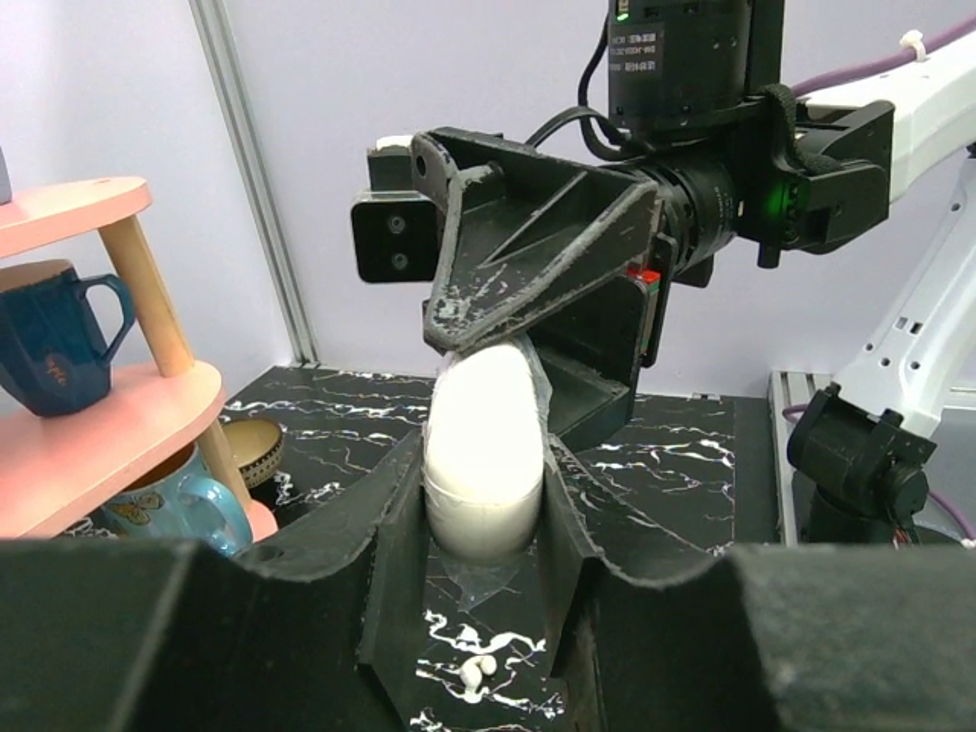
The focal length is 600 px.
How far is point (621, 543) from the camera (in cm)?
8.0
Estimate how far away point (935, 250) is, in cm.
41.4
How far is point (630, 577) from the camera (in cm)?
6.4
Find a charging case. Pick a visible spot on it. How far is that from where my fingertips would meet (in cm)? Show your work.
Where the fingertips would meet: at (482, 449), depth ~ 14.9 cm
Charging case: at (485, 435), depth ~ 11.2 cm
Ahead = object depth - fingertip depth = 11.2 - 14.9 = -3.7 cm
Right of the fingertips ~ 0.1 cm
Down from the fingertips ~ -0.7 cm
Total distance = sqrt(ahead**2 + right**2 + down**2) = sqrt((-3.7)**2 + 0.1**2 + (-0.7)**2) = 3.8 cm
